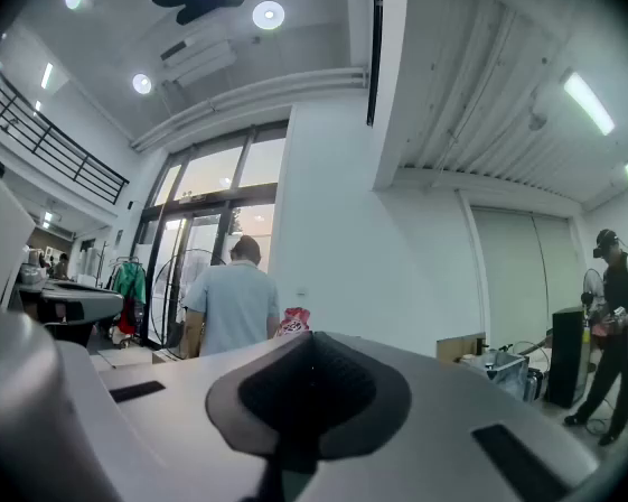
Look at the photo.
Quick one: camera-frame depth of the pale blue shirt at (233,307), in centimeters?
approx. 72.6 cm

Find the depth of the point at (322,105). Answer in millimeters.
approx. 2828 mm

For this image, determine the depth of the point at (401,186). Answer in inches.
approx. 81.7 in

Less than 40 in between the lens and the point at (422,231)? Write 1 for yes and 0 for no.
0

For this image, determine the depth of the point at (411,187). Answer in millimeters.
approx. 2053 mm

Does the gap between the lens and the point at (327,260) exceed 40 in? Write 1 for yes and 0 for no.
1

